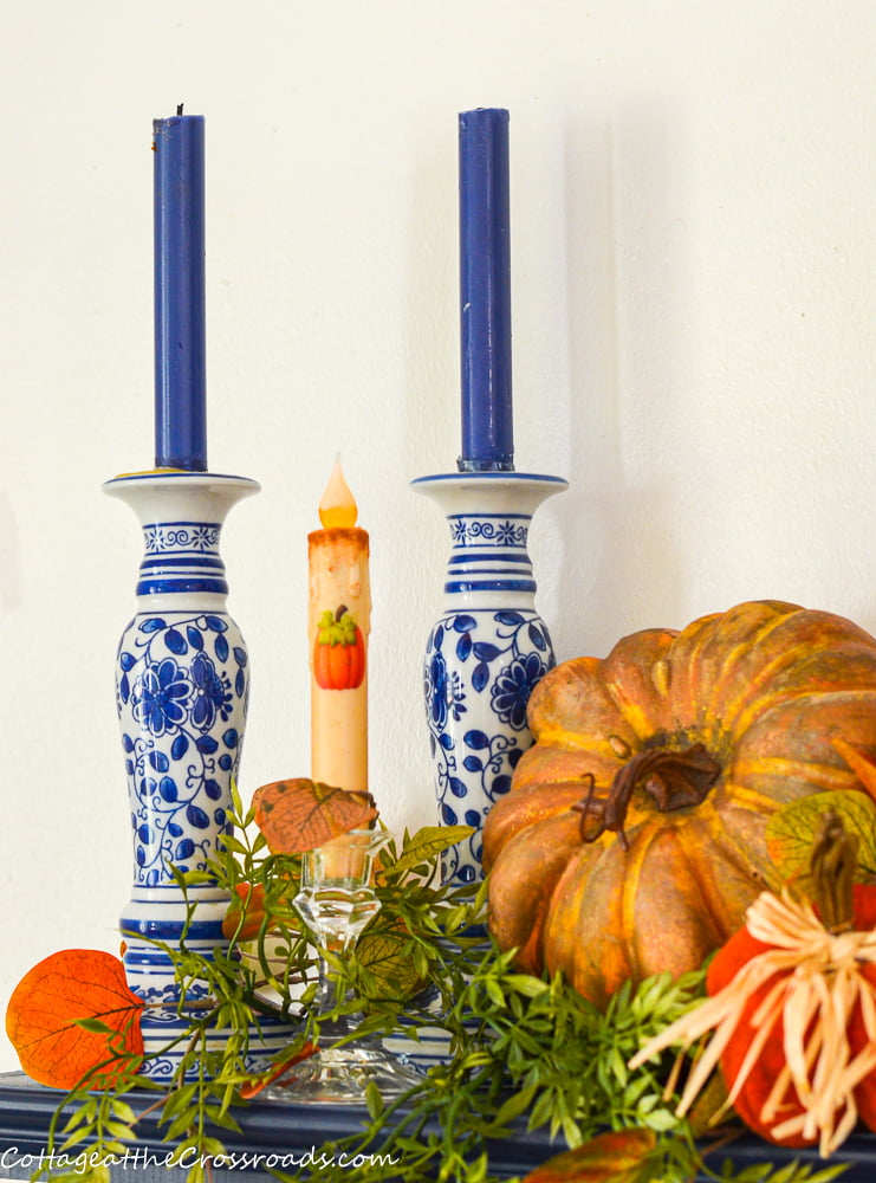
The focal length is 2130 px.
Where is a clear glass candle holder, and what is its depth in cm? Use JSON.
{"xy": [335, 938], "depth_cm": 84.0}
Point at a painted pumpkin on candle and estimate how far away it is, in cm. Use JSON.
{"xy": [338, 651], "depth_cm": 90.3}
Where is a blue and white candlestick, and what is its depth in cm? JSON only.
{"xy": [180, 736], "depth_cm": 91.4}
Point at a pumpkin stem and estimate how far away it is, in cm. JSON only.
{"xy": [651, 777], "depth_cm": 83.0}
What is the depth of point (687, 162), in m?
1.035
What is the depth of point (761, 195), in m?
1.015
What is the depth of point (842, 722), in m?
0.810
